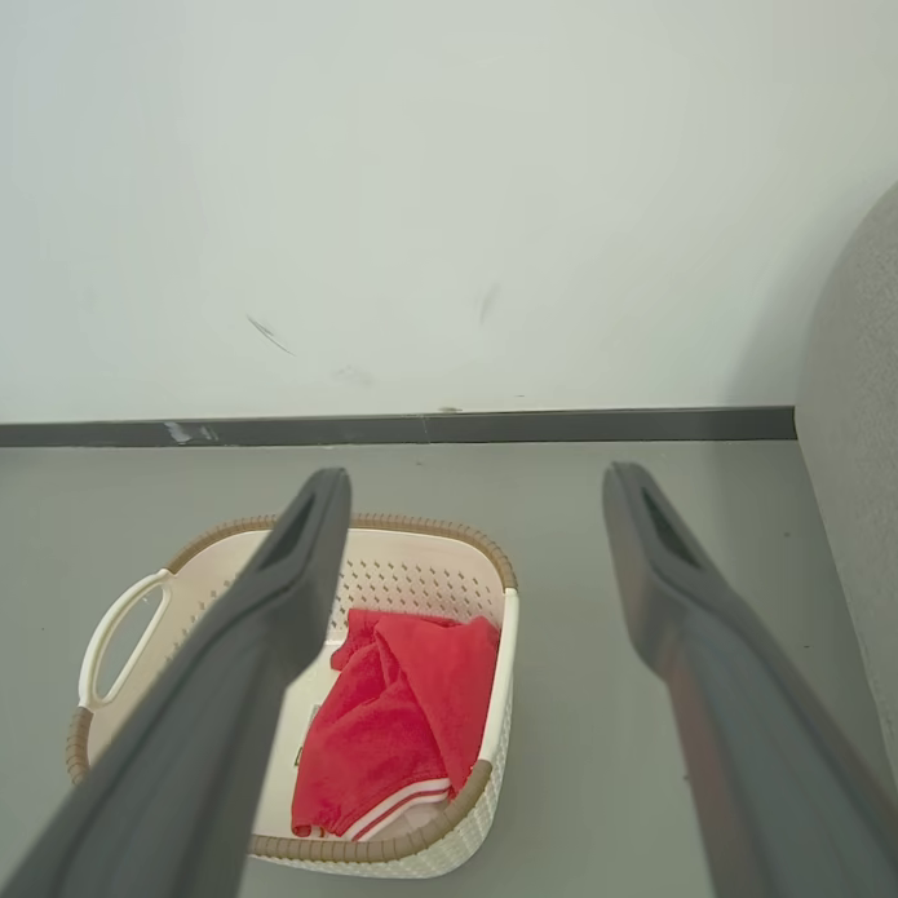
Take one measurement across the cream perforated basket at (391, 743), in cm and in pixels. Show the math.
Physical span ≈ 22.7 cm
Edges: (361, 875), (442, 524)
Apparent span = √((442 − 361)² + (875 − 524)²) = 360 px
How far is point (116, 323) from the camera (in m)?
0.745
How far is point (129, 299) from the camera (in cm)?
71.4
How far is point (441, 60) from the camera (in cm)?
47.2
